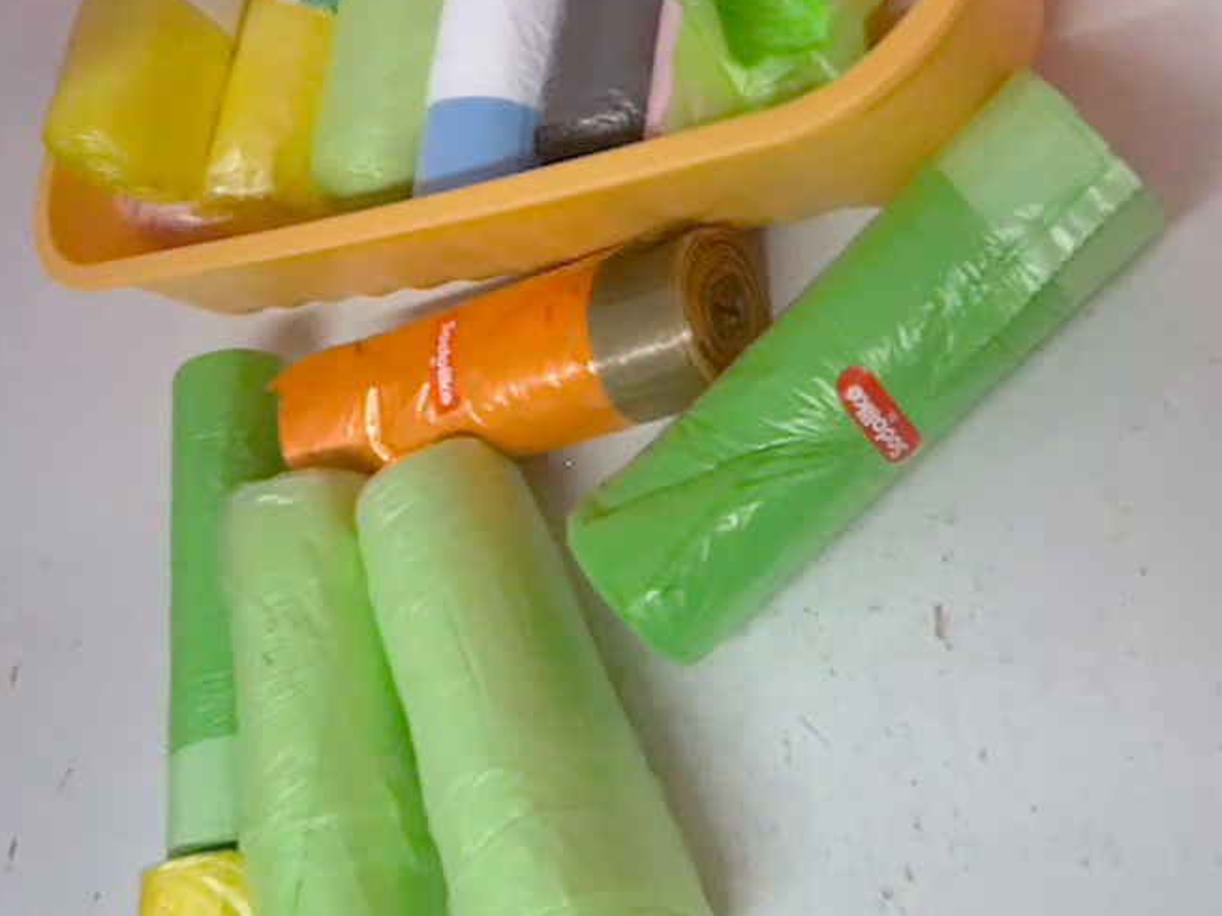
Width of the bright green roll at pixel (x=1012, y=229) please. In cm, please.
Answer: 4.2 cm.
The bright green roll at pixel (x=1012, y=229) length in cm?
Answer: 14.1 cm.
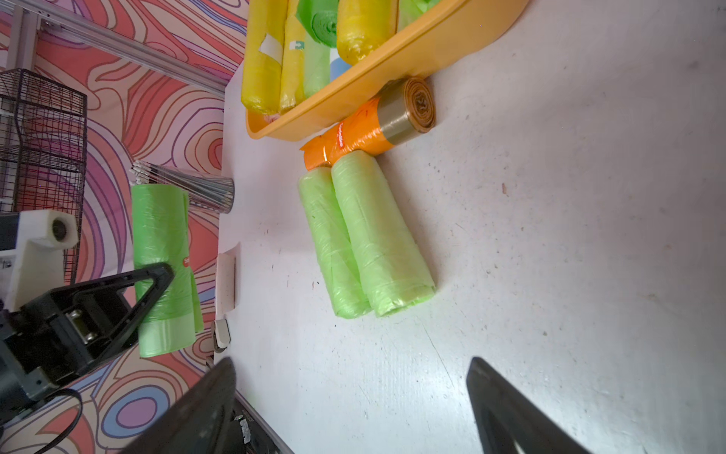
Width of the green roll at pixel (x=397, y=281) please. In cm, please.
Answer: 4.9 cm.
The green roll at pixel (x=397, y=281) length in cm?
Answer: 13.7 cm.
